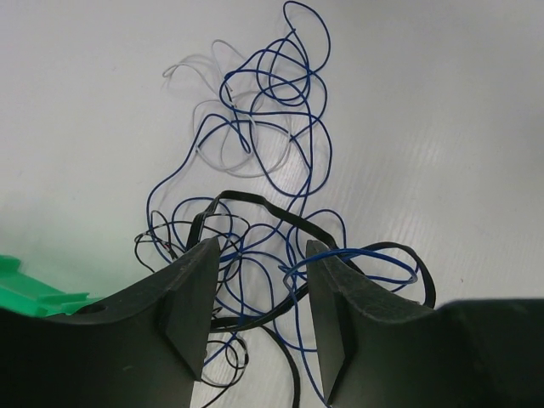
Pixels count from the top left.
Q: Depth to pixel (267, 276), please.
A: 25.9 centimetres
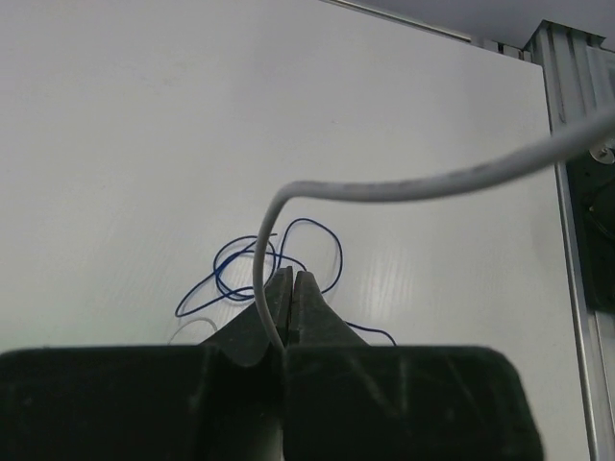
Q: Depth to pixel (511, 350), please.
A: 30.0 centimetres
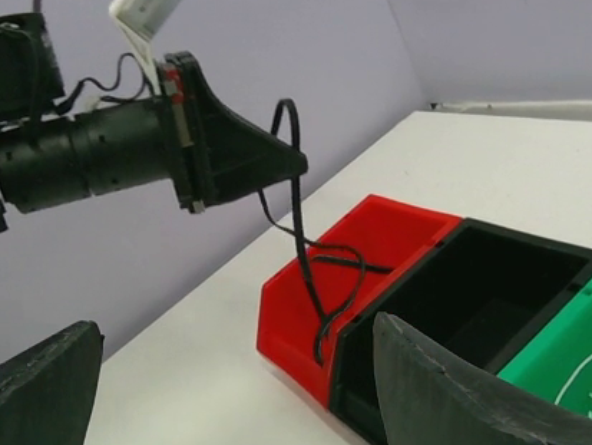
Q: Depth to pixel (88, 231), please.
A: 67.6 centimetres
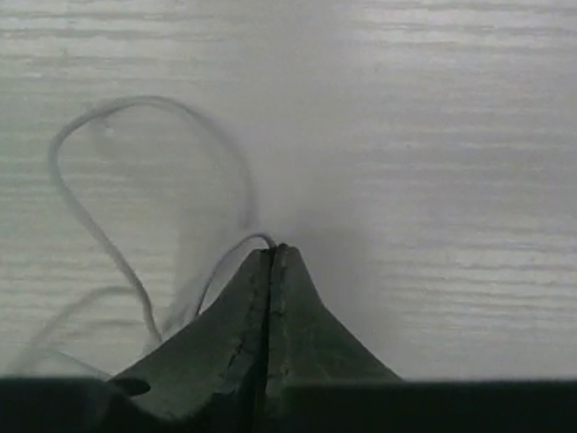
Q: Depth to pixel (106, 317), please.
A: 16.8 centimetres
